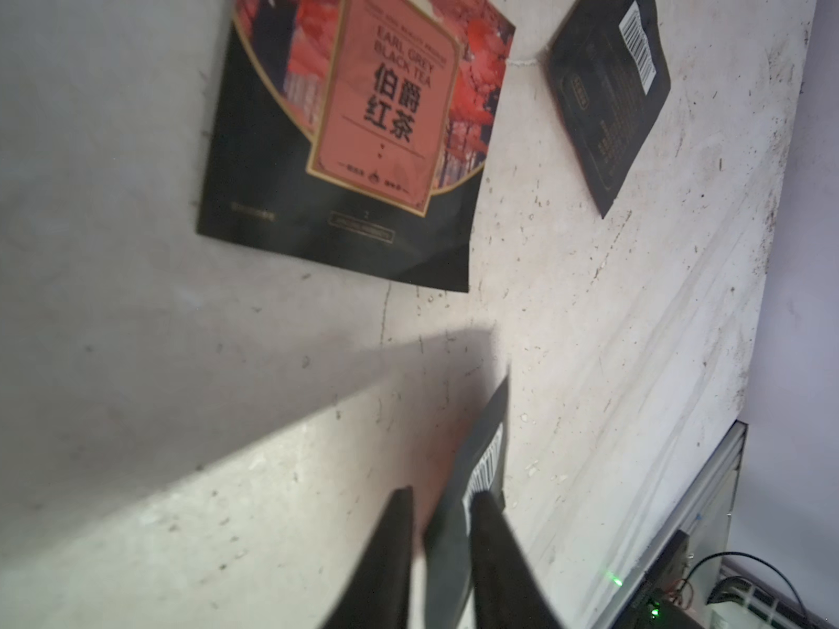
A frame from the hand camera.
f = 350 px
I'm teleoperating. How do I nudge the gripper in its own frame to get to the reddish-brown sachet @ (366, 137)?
2.2 cm left / 8.4 cm up / 4.6 cm forward
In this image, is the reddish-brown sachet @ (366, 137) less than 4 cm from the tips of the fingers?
no
